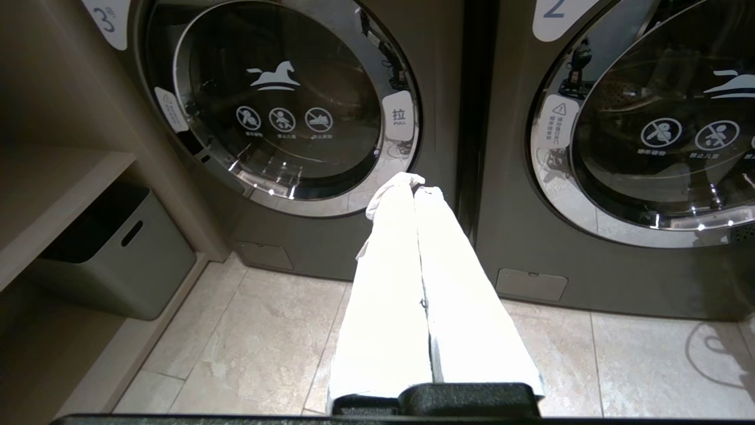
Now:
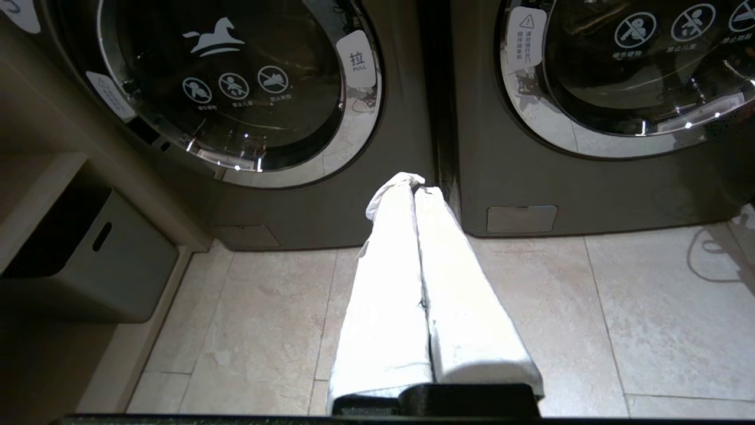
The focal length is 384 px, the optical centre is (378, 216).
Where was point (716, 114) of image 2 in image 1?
[729, 222]
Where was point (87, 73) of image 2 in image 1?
[156, 88]
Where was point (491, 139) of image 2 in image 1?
[512, 205]
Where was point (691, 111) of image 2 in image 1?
[705, 215]
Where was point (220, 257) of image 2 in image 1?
[234, 269]
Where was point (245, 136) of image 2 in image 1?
[283, 164]
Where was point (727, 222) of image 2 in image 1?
[738, 324]
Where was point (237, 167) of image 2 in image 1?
[271, 192]
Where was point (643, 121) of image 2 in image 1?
[657, 215]
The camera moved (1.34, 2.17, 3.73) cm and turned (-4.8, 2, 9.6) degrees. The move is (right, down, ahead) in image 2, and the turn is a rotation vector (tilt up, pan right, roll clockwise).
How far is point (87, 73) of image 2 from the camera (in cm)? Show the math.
In image 1: (156, 88)
Lens distortion: small
Without the rotation = (156, 88) rotated by (4.8, -2, -9.6) degrees = (109, 91)
Shift in x = 109 - 87 = 22 px
Pixels from centre = 109 - 378 = -269 px
Depth = (focal length × move right - pixels from centre × move ahead) / shift = (384 × 1.34 - (-269) × 3.73) / 22 = (514.56 - (-1003.37)) / 22 = 1517.93 / 22 = 69.0 cm
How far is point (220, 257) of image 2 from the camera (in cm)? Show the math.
In image 1: (234, 269)
Lens distortion: small
Without the rotation = (234, 269) rotated by (4.8, -2, -9.6) degrees = (228, 262)
Shift in x = 228 - 220 = 8 px, too small to triangulate
Estimated depth ≈ 122.2 cm
